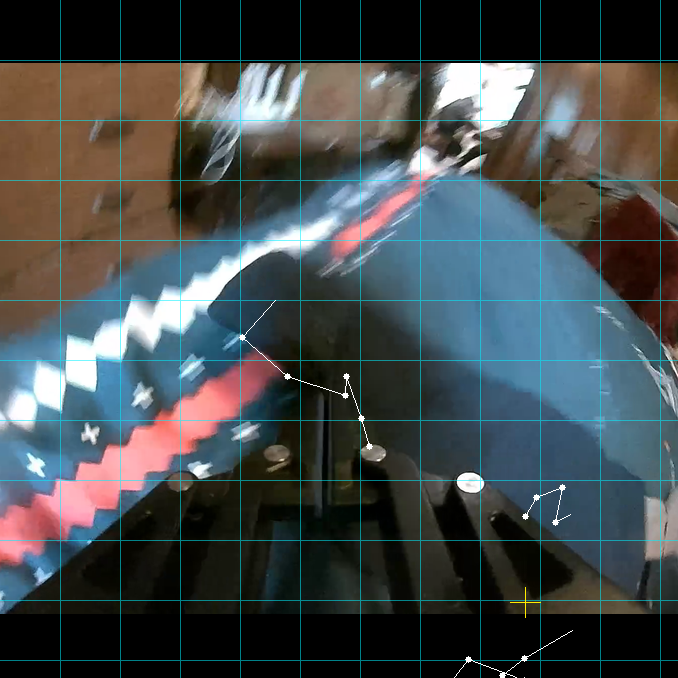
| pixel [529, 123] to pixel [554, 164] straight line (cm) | 27.4 |
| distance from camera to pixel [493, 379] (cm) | 20.6 |
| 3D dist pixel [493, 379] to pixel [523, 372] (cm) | 4.2 |
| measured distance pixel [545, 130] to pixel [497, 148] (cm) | 33.4 |
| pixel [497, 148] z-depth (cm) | 136.8 |
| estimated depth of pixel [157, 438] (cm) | 11.9 |
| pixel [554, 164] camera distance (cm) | 117.5 |
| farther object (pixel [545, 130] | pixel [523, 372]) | pixel [545, 130] |
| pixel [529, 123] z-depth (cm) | 116.5 |
